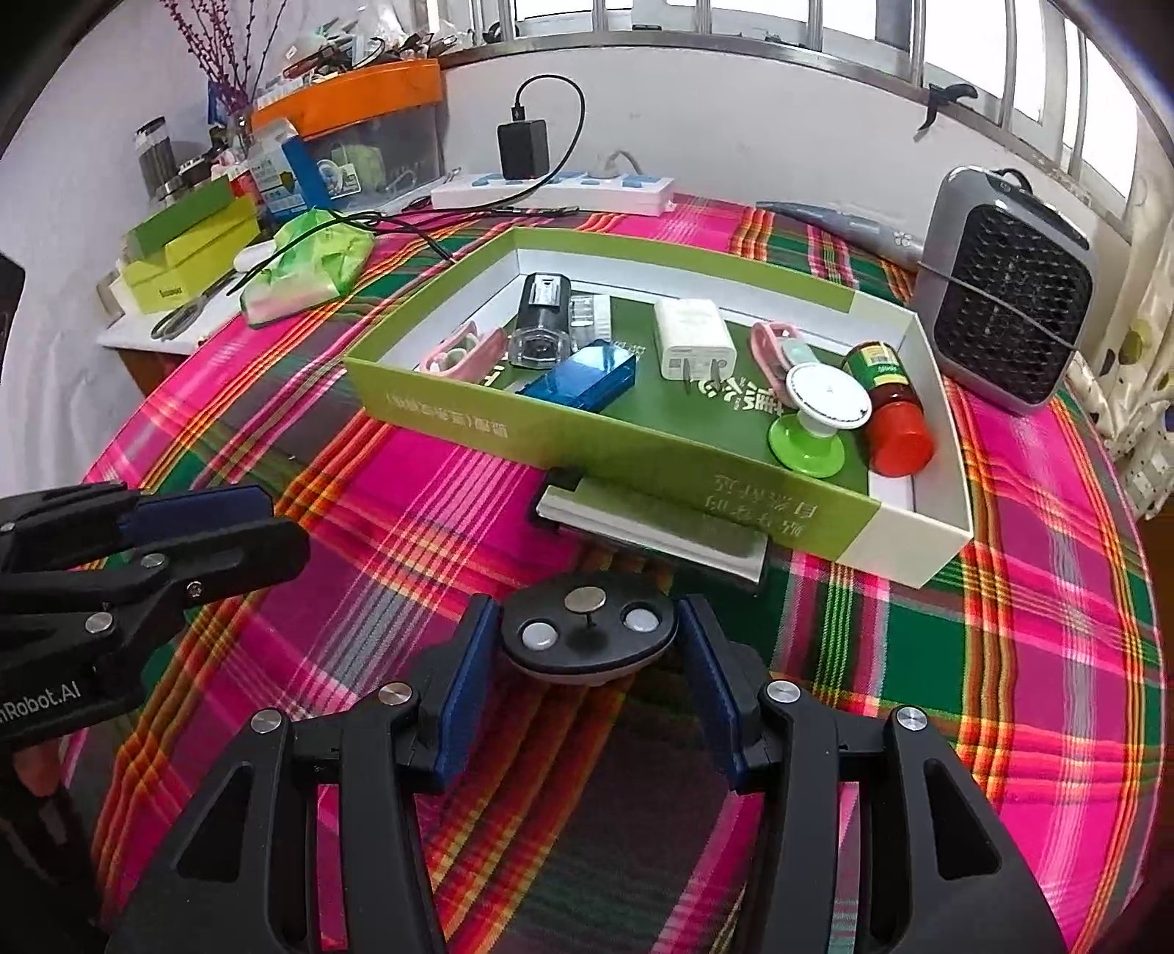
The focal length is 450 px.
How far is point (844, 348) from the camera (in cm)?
20.8
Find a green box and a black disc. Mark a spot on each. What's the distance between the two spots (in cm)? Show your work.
Green box: at (456, 412), depth ~ 15.7 cm
Black disc: at (588, 632), depth ~ 10.6 cm
Difference in the image plane ~ 7.9 cm
Depth difference = 15.7 - 10.6 = 5.1 cm
Straight-line distance = sqrt(difference in the image plane**2 + depth difference**2) = sqrt(7.9**2 + 5.1**2) = 9.4 cm
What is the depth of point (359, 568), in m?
0.14
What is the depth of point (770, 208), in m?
0.38
